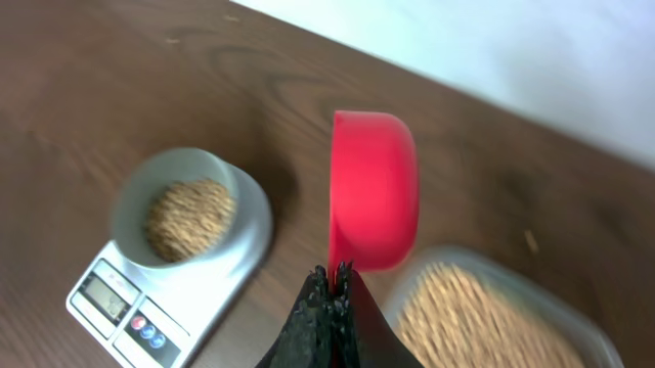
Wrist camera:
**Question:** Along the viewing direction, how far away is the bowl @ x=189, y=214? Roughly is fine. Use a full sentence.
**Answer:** The bowl @ x=189, y=214 sits 33 cm from the camera.

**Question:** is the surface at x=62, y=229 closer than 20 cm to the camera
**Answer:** no

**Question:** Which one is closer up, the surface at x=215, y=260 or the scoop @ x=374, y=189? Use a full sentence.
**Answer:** Looking at the surface at x=215, y=260 and the scoop @ x=374, y=189, the camera sits closer to the scoop @ x=374, y=189.

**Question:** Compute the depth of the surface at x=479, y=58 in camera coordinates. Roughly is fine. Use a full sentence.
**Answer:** The camera sees the surface at x=479, y=58 at a depth of 38 cm.

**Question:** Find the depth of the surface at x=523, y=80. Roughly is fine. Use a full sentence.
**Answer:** The z-distance from the camera to the surface at x=523, y=80 is 37 cm.

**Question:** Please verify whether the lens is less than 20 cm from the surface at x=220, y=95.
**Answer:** no

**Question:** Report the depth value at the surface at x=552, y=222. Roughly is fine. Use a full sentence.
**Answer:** From where the picture was taken, the surface at x=552, y=222 is about 34 cm away.

